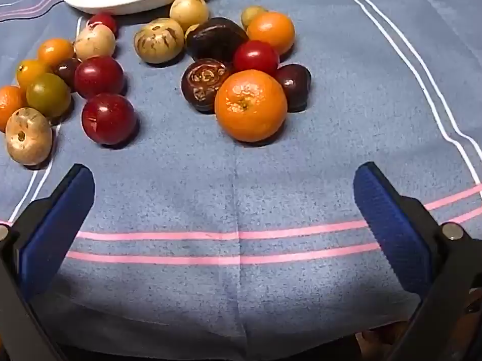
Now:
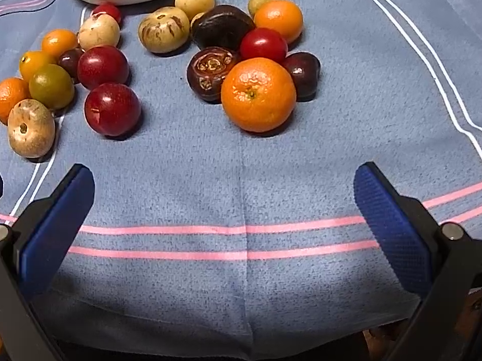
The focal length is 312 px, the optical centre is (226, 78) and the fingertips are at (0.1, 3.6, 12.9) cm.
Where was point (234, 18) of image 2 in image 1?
[228, 30]
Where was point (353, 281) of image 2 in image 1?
[342, 284]
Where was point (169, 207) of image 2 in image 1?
[165, 213]
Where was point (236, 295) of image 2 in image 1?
[229, 297]
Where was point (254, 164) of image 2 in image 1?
[247, 172]
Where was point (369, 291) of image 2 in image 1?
[359, 294]
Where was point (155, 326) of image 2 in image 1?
[151, 328]
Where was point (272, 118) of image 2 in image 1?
[264, 128]
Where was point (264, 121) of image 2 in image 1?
[257, 131]
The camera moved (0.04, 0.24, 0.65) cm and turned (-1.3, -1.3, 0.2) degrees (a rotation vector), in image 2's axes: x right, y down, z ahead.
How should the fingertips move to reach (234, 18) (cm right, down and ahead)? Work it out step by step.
Match in image 1: (228, 30)
Lens distortion: small
Corrected for the turn = (228, 30) rotated by (1.3, 1.3, -0.2) degrees = (235, 23)
Parallax in y = 23 - 18 = 5 px, too small to triangulate
Estimated depth ≈ 23.2 cm
Right of the camera = (x - centre x) × depth / focal length = (234 - 226) × 23.2 / 312 = 0.6 cm
Down from the camera = (y - centre y) × depth / focal length = (18 - 78) × 23.2 / 312 = -4.5 cm
From the fingertips = (right, down, depth) - fingertips = (0.6, -4.5, 23.2) - (0.1, 3.6, 12.9) = (0.5, -8.1, 10.3) cm
If I closed now, would that point be between the fingertips? no
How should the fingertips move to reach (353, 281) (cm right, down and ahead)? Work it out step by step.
Match in image 1: (342, 284)
Lens distortion: too large to triangulate
Estimated depth ≈ 11.6 cm
Right of the camera ≈ 6.1 cm
Down from the camera ≈ 9.7 cm
From the fingertips = (right, down, depth) - fingertips = (6.1, 9.7, 11.6) - (0.1, 3.6, 12.9) = (6.0, 6.1, -1.3) cm
If I closed now, would that point be between the fingertips? no
